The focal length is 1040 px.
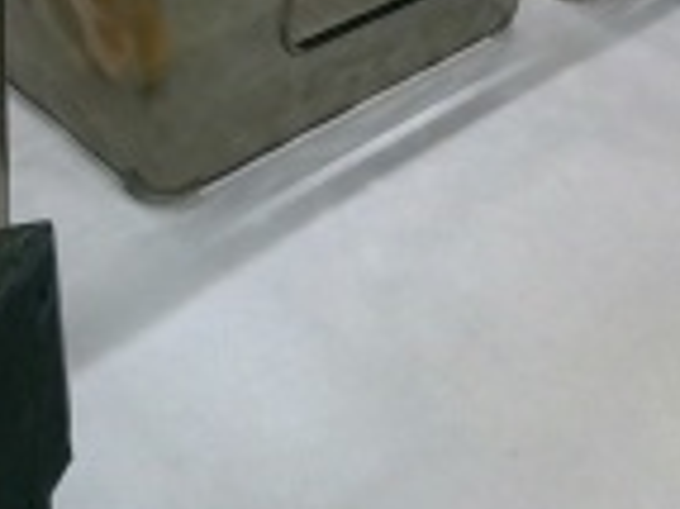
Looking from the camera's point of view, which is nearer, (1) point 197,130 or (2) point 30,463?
(2) point 30,463

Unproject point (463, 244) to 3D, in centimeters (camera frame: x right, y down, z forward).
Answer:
(3.0, -0.2, 25.2)

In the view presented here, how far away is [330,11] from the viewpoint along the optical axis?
31.3cm

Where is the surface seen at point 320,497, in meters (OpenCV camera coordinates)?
(-0.004, 0.045, 0.195)

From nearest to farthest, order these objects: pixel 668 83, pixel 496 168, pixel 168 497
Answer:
1. pixel 168 497
2. pixel 496 168
3. pixel 668 83

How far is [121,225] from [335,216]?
5.1cm

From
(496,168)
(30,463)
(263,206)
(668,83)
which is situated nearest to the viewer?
(30,463)

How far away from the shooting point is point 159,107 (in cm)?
22.2

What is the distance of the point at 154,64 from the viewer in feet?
0.703

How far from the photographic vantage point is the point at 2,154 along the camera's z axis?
0.618 feet

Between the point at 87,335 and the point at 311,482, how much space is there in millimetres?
55

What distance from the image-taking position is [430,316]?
233 millimetres

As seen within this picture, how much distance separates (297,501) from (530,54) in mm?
180

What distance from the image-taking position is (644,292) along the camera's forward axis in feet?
0.823

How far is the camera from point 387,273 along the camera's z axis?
0.788ft

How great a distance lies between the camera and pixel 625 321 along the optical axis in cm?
24.2

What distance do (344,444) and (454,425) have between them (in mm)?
24

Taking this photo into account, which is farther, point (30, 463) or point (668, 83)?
point (668, 83)

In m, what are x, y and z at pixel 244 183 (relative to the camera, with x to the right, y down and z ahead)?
(-0.023, -0.018, 0.253)

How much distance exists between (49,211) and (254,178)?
0.050 meters

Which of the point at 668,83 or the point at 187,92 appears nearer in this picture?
the point at 187,92

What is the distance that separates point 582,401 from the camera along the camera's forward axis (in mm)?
223

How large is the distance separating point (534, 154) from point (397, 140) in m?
0.039
